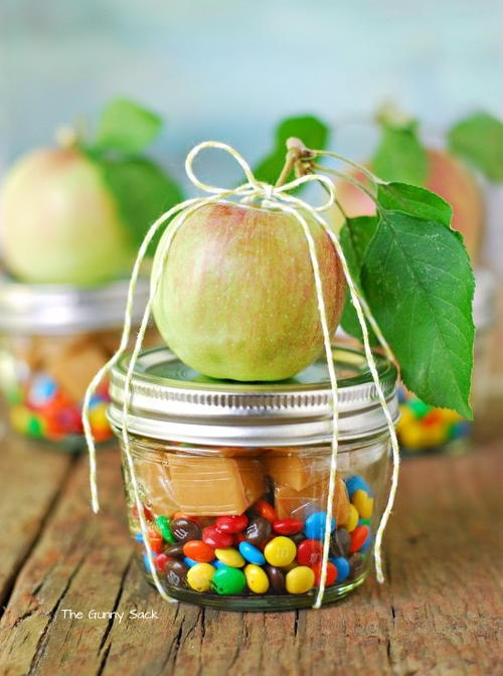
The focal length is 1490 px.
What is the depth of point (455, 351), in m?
0.420
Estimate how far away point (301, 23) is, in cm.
69.1
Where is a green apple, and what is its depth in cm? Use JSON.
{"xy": [244, 293], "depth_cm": 40.1}
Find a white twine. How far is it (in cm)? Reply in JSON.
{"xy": [356, 298], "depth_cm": 40.8}
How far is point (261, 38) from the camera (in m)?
0.696
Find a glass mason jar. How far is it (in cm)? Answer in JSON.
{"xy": [254, 478], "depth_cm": 40.7}
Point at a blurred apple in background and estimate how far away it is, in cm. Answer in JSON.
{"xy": [420, 172], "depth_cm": 55.6}
